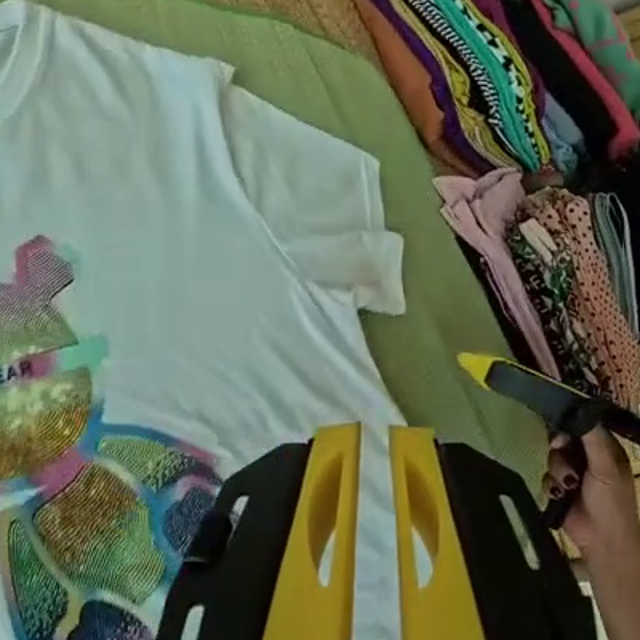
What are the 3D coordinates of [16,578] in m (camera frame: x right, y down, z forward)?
(-0.153, 0.111, 0.167)

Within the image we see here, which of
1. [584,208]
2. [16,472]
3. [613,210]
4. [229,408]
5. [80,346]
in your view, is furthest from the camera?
[613,210]

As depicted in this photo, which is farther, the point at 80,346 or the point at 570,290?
the point at 570,290

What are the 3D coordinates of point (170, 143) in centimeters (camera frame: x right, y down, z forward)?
(-11.6, -14.2, 34.1)

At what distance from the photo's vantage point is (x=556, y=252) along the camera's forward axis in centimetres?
60.3

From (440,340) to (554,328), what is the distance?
24.3 centimetres

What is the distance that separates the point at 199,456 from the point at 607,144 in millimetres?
1075

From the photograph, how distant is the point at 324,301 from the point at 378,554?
0.211 m

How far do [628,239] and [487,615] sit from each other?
43.22 inches

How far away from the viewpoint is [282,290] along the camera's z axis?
14.15 inches

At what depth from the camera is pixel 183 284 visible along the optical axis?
30.2 centimetres

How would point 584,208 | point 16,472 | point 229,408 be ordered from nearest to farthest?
point 16,472
point 229,408
point 584,208

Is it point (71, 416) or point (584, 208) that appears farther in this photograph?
point (584, 208)

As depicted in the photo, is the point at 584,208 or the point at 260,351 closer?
the point at 260,351

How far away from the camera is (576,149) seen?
0.943 m

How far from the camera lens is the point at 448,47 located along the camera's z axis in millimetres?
646

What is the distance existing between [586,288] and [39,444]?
67.4 centimetres

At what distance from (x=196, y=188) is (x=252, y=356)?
138 millimetres

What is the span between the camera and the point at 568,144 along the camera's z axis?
0.920 metres

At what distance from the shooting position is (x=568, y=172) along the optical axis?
3.261ft

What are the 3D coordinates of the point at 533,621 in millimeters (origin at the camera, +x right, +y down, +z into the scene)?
(35, 48, 57)

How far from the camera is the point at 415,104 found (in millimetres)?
658

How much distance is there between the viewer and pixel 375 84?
2.124 ft
